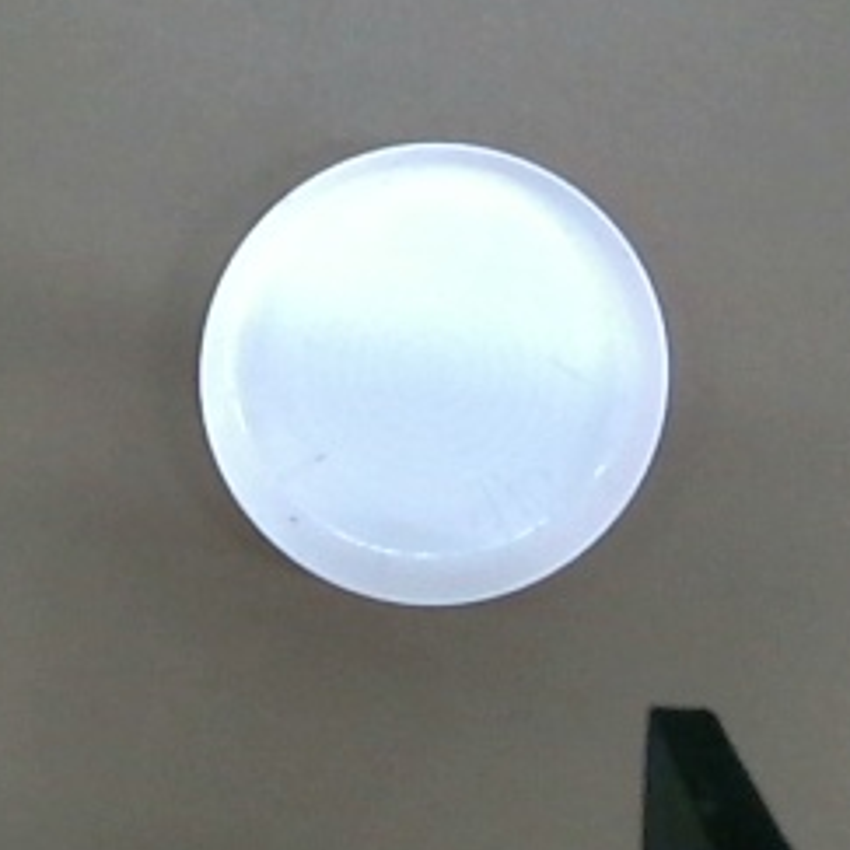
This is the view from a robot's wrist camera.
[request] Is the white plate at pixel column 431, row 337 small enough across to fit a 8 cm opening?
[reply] Nope
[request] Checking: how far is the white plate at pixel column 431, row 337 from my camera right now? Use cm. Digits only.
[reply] 54.8
